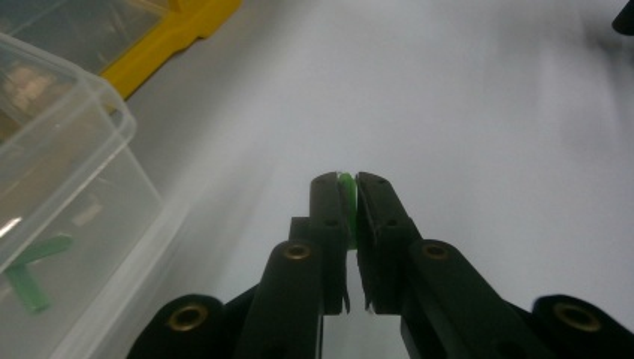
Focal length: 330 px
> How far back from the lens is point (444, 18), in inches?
Close to 11.9 inches.
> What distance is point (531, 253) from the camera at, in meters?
Its depth is about 0.195 meters.
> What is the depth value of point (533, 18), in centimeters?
Close to 32.1 centimeters.
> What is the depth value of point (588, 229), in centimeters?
Somewhere near 20.9 centimeters.
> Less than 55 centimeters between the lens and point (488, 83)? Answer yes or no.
Yes.
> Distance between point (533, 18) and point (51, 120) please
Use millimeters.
roughly 399 millimeters
